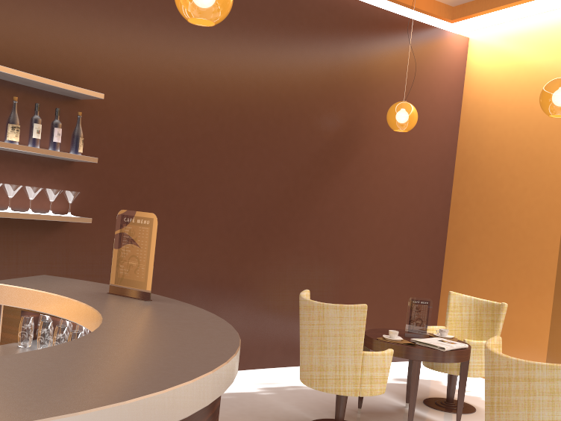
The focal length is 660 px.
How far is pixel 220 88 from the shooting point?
19.0 feet

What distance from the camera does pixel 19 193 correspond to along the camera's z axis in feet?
14.7

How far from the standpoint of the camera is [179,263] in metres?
5.60

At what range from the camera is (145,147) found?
17.4 ft

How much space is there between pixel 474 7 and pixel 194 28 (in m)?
3.08

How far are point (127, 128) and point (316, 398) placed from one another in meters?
2.80

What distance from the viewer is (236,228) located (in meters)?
5.98

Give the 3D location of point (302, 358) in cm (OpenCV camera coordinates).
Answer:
(16, 110, 485)

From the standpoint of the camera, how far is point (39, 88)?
452cm

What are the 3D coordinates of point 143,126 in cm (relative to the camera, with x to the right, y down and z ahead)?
(-107, -66, 526)

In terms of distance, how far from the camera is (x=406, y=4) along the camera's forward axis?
22.4ft

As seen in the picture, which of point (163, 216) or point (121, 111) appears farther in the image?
point (163, 216)

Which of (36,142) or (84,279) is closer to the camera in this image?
(36,142)

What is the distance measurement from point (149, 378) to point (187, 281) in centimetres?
395

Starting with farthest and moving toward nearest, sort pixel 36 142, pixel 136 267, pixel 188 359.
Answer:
1. pixel 36 142
2. pixel 136 267
3. pixel 188 359

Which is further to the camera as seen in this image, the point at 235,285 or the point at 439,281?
the point at 439,281

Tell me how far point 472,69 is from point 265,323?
12.1 ft

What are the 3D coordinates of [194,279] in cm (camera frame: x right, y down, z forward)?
(-74, 60, 572)

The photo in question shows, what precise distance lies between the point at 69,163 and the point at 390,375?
4047 mm

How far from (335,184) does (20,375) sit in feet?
17.0

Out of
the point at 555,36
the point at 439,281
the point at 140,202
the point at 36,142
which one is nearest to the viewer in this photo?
the point at 36,142

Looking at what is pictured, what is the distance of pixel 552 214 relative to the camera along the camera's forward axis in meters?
6.27

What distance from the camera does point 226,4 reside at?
336cm
